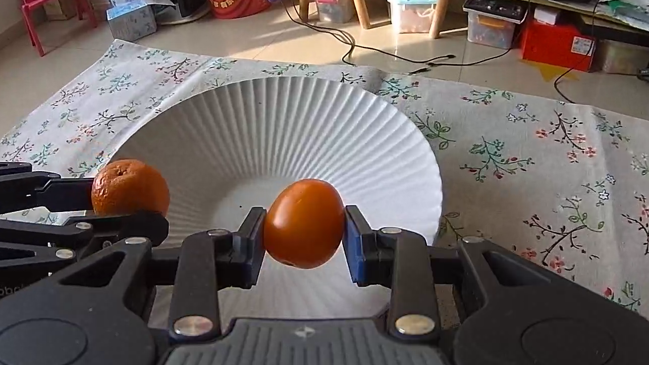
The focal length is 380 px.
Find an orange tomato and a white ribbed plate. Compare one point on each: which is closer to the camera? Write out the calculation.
Orange tomato: at (305, 221), depth ≈ 12.4 cm
White ribbed plate: at (226, 148), depth ≈ 26.2 cm
Comparison: 12.4 < 26.2
Closer: orange tomato
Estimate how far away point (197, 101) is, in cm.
27.5
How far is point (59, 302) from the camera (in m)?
0.054
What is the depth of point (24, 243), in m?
0.113
